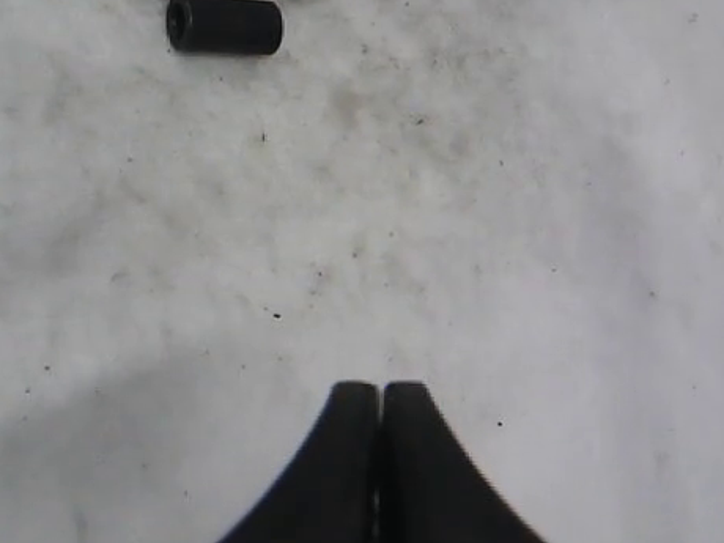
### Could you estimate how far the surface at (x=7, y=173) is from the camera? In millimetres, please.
213 millimetres

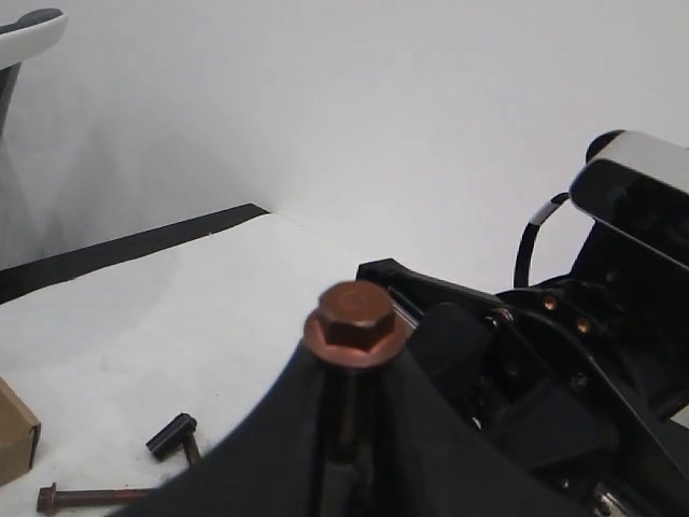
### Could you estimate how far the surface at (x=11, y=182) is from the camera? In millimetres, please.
1189 millimetres

